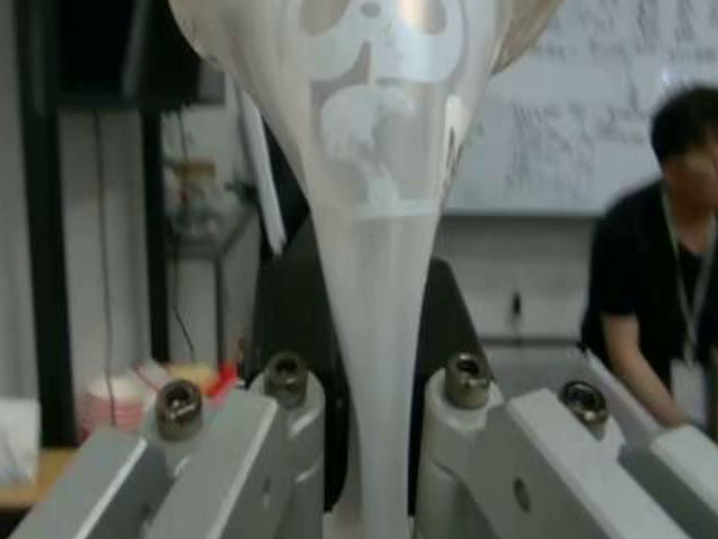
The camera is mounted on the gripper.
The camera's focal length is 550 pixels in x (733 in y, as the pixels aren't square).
From the viewpoint of this photo, point x=710, y=188 is one hundred fifty-three centimetres away.
A straight line from point x=20, y=196 to point x=130, y=59 would be twenty-four centimetres long.
Between point x=66, y=366 and point x=547, y=313, the more distant from the lens is point x=547, y=313.
The direct distance between point x=574, y=198 and point x=547, y=313 works out to fifty-one centimetres.
The camera depth at point x=574, y=198 is two hundred sixty-eight centimetres.
The image puts point x=551, y=268 at a depth of two hundred ninety-one centimetres.
From the lens, point x=130, y=59 is about eighty-three centimetres away.
The distance between the lens and point x=20, y=196 is eighty-one centimetres.
